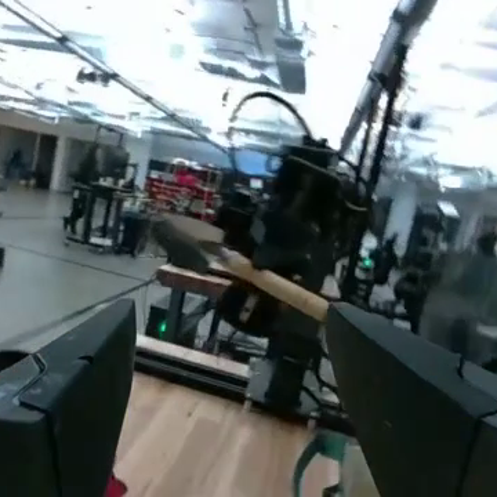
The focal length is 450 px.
<question>How far in front of the tool tip does the wooden tool handle at [275, 285] sit along the approach axis, ignoring sideways offset? Roughly is fine.</question>
<answer>294 mm</answer>
<question>If the gripper were to line up with the wooden tool handle at [275, 285], would it shift left or right?</question>
<answer>Right</answer>
